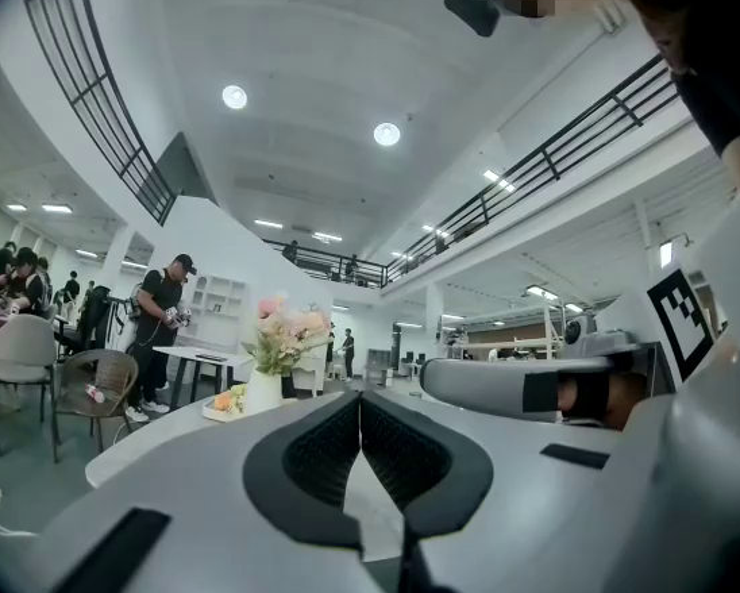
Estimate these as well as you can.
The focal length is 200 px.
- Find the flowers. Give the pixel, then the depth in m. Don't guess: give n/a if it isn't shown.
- (286, 334), 0.32 m
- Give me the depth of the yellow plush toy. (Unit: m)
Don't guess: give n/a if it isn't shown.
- n/a
